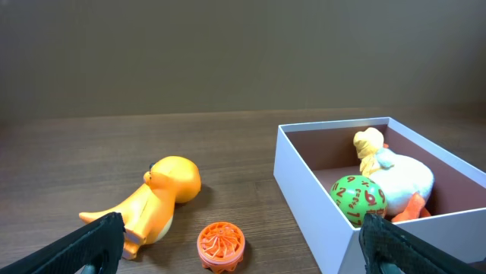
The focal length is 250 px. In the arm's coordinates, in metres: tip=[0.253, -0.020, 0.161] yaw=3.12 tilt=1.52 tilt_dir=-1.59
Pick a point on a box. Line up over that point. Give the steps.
Box: pixel (316, 158)
Where the gripper would land: below the image
Error right in the image ~ 0.122 m
Error up in the image ~ 0.272 m
Image right, in the arm's axes = (cos(yaw), sin(yaw)) = (cos(3.12), sin(3.12)) = (-1.000, 0.022)
Image up, in the arm's axes = (-sin(yaw), cos(yaw)) = (-0.022, -1.000)
Move = error right * image right + error up * image up = 0.122 * (-1.000, 0.022) + 0.272 * (-0.022, -1.000) = (-0.128, -0.269) m
Goal = tip + move = (0.253, -0.020) + (-0.128, -0.269) = (0.125, -0.289) m
Distance to move = sqrt((-0.128)**2 + (-0.269)**2) = 0.298 m
Lined up already (within 0.02 m)? 0.298 >= 0.02, so no
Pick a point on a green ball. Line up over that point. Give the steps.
Green ball: pixel (357, 194)
Where the gripper would land: below the image
Error right in the image ~ 0.133 m
Error up in the image ~ 0.148 m
Image right, in the arm's axes = (cos(yaw), sin(yaw)) = (cos(3.12), sin(3.12)) = (-1.000, 0.022)
Image up, in the arm's axes = (-sin(yaw), cos(yaw)) = (-0.022, -1.000)
Move = error right * image right + error up * image up = 0.133 * (-1.000, 0.022) + 0.148 * (-0.022, -1.000) = (-0.136, -0.145) m
Goal = tip + move = (0.253, -0.020) + (-0.136, -0.145) = (0.117, -0.165) m
Distance to move = sqrt((-0.136)**2 + (-0.145)**2) = 0.199 m
Lined up already (within 0.02 m)? 0.199 >= 0.02, so no
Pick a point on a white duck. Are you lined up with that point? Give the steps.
White duck: pixel (400, 174)
Where the gripper would land: below the image
Error right in the image ~ 0.199 m
Error up in the image ~ 0.180 m
Image right, in the arm's axes = (cos(yaw), sin(yaw)) = (cos(3.12), sin(3.12)) = (-1.000, 0.022)
Image up, in the arm's axes = (-sin(yaw), cos(yaw)) = (-0.022, -1.000)
Move = error right * image right + error up * image up = 0.199 * (-1.000, 0.022) + 0.180 * (-0.022, -1.000) = (-0.203, -0.176) m
Goal = tip + move = (0.253, -0.020) + (-0.203, -0.176) = (0.050, -0.196) m
Distance to move = sqrt((-0.203)**2 + (-0.176)**2) = 0.269 m
Lined up (within 0.02 m)? 0.269 >= 0.02, so no
